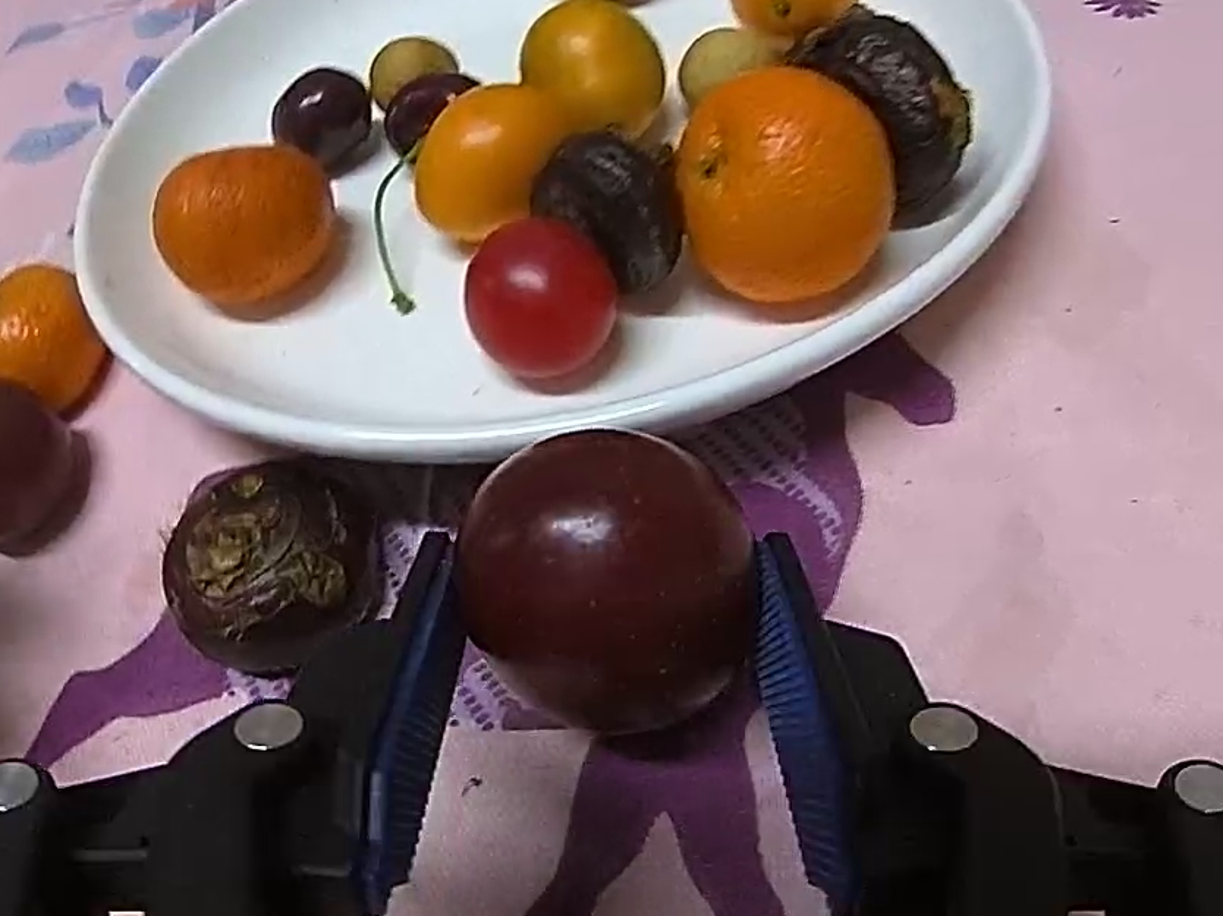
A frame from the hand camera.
Input: Which of the dark round fruit near (600, 545) or the red cherry tomato near (543, 307) would a ball rolled straight from the camera at constant speed take longer to hit, if aimed at each in turn?
A. the dark round fruit
B. the red cherry tomato
Output: B
Input: In a depth image where larger numbers mean farther from the camera, which would have the smaller value, the dark round fruit near (600, 545) or the red cherry tomato near (543, 307)?
A. the dark round fruit
B. the red cherry tomato
Output: A
